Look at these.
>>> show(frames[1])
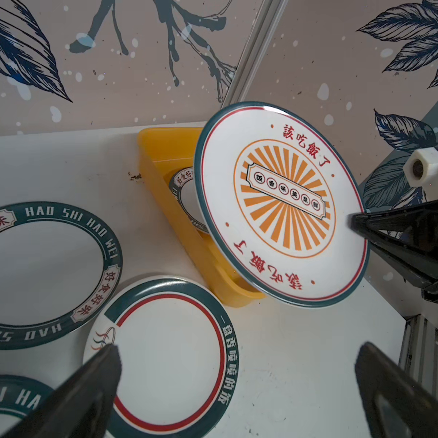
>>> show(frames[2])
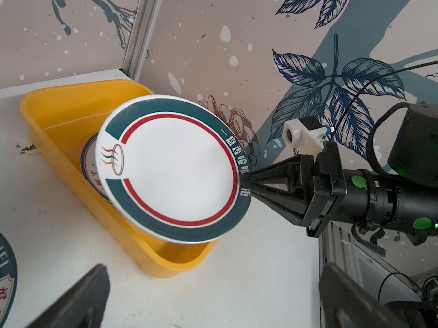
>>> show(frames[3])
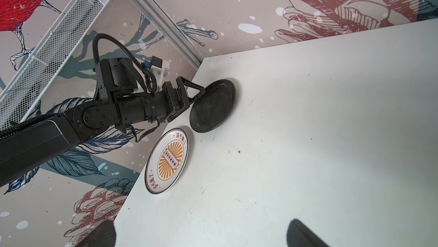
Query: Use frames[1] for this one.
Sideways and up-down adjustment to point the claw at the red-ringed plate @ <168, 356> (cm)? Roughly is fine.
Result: 8 left, then 20 down
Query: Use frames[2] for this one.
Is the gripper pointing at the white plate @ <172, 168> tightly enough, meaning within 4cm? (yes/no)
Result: no
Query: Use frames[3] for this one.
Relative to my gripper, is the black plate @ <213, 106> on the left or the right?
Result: right
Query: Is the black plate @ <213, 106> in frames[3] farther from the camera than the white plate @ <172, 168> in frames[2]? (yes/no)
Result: yes
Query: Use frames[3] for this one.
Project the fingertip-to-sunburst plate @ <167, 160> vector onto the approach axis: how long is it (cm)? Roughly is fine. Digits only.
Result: 34
